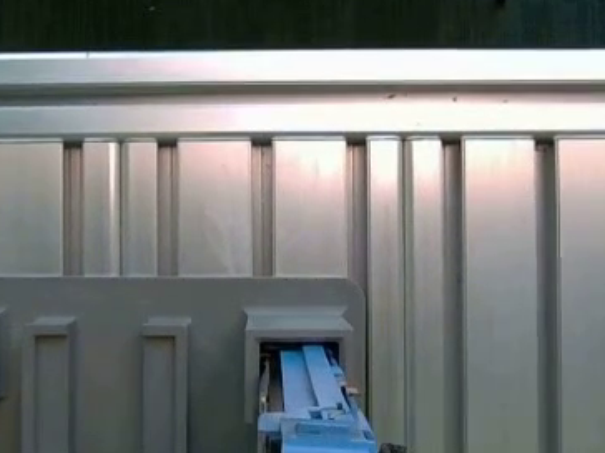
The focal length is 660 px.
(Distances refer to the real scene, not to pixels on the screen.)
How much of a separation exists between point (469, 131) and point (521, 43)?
3.020 feet

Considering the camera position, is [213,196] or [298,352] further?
[213,196]

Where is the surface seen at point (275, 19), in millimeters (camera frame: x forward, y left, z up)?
(1077, 46, 344)

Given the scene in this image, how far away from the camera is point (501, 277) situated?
28.1 centimetres

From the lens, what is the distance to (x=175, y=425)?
0.259 meters

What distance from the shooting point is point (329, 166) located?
277 mm

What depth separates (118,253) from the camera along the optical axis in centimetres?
27.2

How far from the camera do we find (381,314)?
0.912ft

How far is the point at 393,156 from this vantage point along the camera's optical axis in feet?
0.916

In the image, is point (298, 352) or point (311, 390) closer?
point (311, 390)

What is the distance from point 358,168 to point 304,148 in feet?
0.080

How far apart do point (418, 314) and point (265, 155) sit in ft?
0.305

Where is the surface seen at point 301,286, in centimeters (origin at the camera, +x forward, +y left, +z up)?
(27.0, 0.1, -2.4)

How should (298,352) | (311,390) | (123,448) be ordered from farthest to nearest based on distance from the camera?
(123,448) → (298,352) → (311,390)

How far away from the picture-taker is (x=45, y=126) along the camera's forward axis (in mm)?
270

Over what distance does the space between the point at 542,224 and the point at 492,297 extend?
0.124 feet

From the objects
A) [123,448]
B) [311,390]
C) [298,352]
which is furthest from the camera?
[123,448]

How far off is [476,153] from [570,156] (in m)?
0.041

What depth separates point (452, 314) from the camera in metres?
0.282

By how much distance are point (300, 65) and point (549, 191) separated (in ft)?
0.390

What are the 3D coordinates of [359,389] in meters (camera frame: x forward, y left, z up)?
(0.275, -0.024, -0.067)

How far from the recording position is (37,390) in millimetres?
255
